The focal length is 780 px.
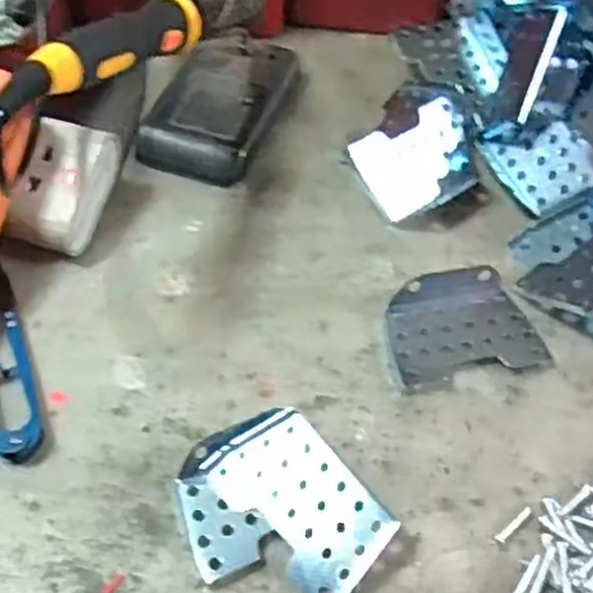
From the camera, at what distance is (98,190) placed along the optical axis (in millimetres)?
386

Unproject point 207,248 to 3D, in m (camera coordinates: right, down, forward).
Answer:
(-0.045, -0.023, 0.392)

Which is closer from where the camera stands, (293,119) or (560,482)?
(560,482)

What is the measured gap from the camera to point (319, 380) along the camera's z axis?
13.54 inches

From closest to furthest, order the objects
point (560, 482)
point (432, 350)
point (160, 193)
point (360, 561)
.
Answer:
point (360, 561), point (560, 482), point (432, 350), point (160, 193)

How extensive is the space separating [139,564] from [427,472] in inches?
4.76

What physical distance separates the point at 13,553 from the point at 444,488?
0.171 metres

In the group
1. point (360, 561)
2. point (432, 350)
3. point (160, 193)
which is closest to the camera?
point (360, 561)

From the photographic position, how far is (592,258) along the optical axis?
37.6 centimetres

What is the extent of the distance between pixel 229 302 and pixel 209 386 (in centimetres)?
4.8

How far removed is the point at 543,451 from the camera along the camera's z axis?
1.068ft

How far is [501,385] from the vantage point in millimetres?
347

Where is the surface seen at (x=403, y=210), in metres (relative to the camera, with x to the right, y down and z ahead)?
(0.055, -0.044, 0.409)

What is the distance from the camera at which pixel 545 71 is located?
0.413m

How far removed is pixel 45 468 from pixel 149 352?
0.227 feet

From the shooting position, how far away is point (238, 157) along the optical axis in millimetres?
417

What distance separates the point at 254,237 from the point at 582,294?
0.160 metres

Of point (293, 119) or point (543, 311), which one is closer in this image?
point (543, 311)

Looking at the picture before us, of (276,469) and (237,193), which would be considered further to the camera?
(237,193)

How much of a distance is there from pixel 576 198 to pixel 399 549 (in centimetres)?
20.8

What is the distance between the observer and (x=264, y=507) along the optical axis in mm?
293

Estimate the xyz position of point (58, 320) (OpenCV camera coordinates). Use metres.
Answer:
(-0.110, 0.011, 0.356)

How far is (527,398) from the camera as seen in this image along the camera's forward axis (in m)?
0.343
